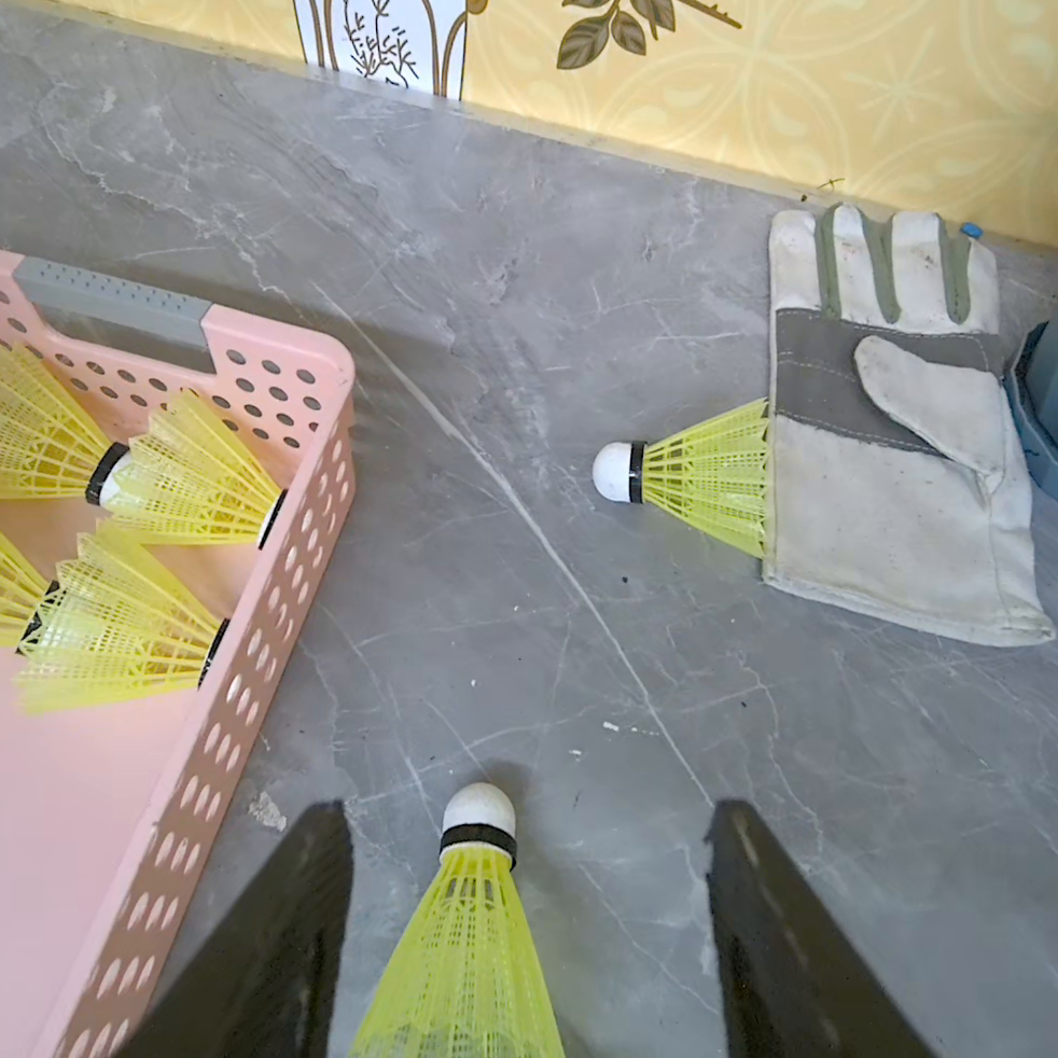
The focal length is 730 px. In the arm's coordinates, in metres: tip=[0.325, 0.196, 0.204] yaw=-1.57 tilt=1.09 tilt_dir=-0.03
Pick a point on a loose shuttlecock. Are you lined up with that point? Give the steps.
Loose shuttlecock: at (467, 929)
Spot straight below the gripper: (488, 930)
Offset right in the image ≈ -0.007 m
Offset up in the image ≈ 0.001 m
Image right, in the arm's axes = (cos(yaw), sin(yaw)) = (cos(-1.57), sin(-1.57)) = (0.001, -1.000)
Image up, in the arm's axes = (-sin(yaw), cos(yaw)) = (1.000, 0.001)
Move = offset right · image right + offset up · image up = -0.007 · (0.001, -1.000) + 0.001 · (1.000, 0.001) = (0.001, 0.007) m
Target = tip + move = (0.325, 0.196) + (0.001, 0.007) = (0.326, 0.203) m
Length of the move = √(0.001² + 0.007²) = 0.007 m
Lined up (within 0.02 m)? 0.007 < 0.02, so yes
